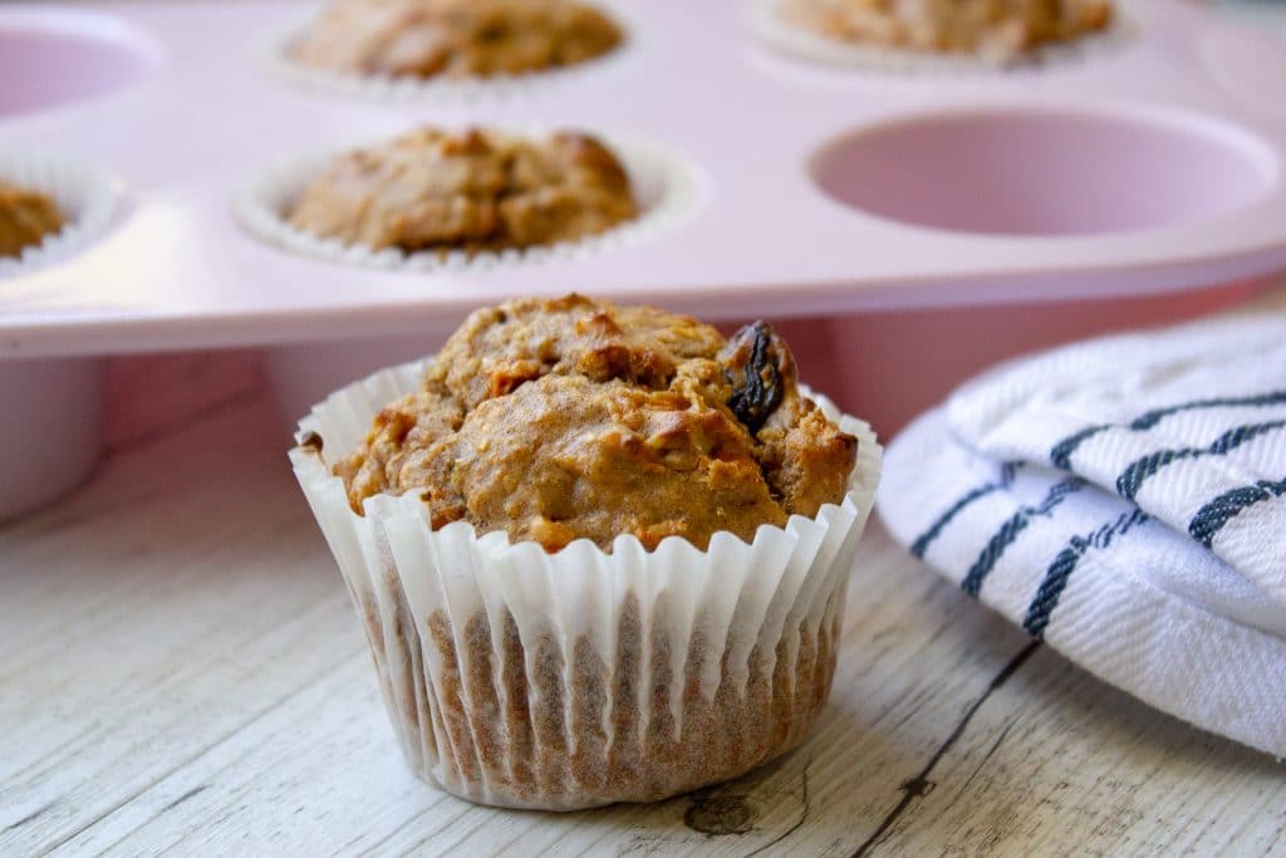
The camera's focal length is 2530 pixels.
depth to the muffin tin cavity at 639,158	16.8 inches
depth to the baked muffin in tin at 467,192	15.3 inches
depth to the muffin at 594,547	11.1 inches
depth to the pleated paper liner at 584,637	11.4 inches
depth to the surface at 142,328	14.0 inches
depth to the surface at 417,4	18.5 inches
